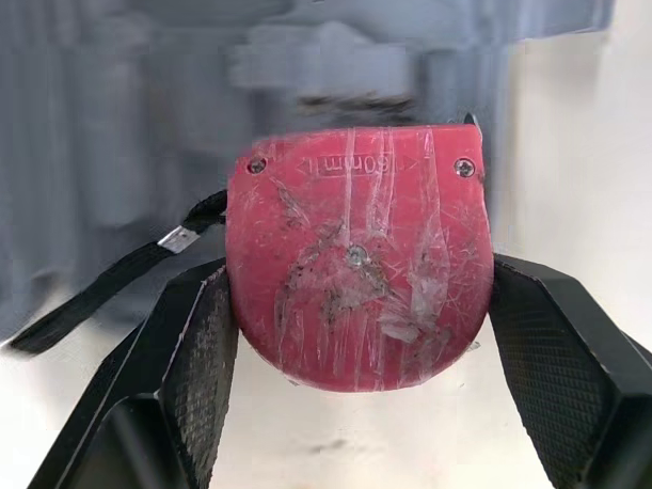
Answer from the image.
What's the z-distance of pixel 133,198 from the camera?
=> 0.105 m
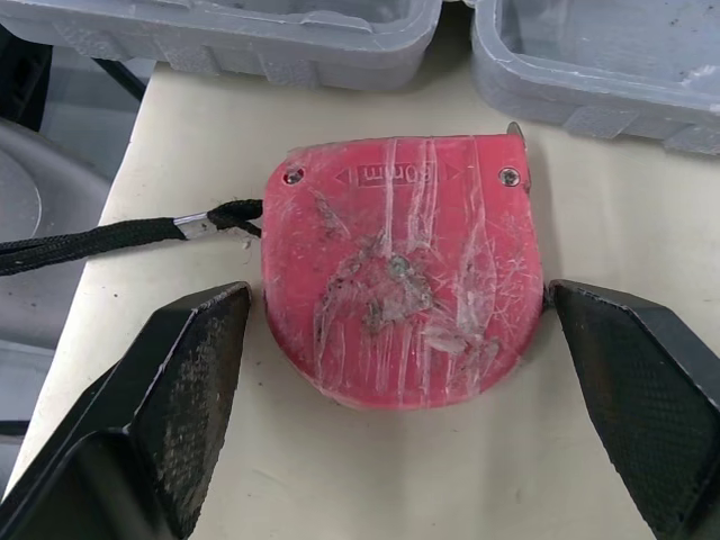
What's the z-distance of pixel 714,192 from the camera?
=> 0.107 m
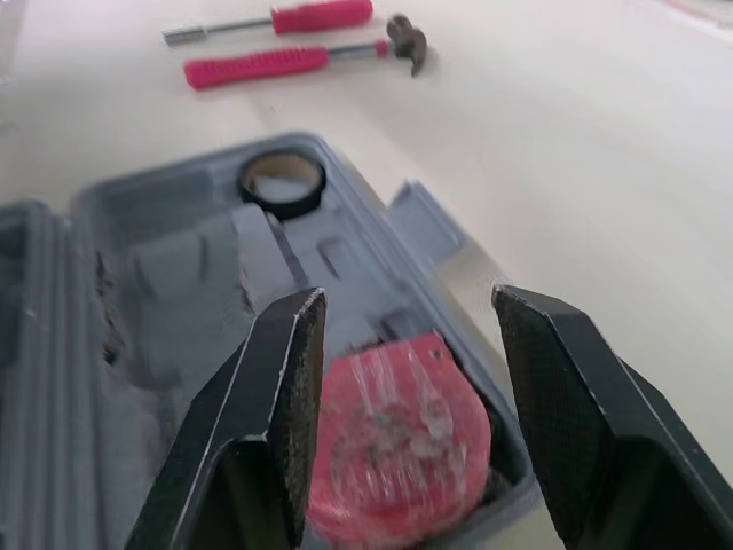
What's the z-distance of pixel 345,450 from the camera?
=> 0.123 m
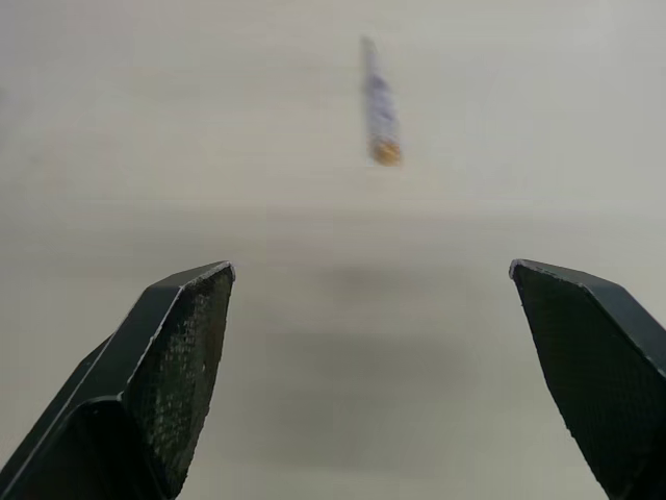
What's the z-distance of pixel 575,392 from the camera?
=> 0.075 m
